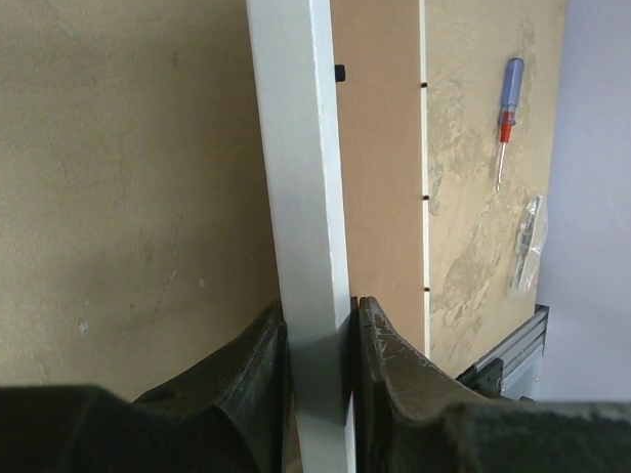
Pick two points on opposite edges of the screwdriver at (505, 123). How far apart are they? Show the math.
Physical size ≈ 15.8 cm
Endpoints: (496, 184), (516, 58)
Size in pixels = √((516 − 496)² + (184 − 58)²) = 128 px
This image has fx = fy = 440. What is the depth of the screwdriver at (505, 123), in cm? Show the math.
Distance from the camera = focal length × physical size / size in pixels = 440 × 15.8 / 128 = 54.3 cm
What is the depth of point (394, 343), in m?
0.102
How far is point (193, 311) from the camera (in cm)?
28.3
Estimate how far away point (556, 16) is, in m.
0.635
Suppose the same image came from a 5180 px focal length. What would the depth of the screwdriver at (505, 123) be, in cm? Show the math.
Distance from the camera = focal length × physical size / size in pixels = 5180 × 15.8 / 128 = 639.4 cm
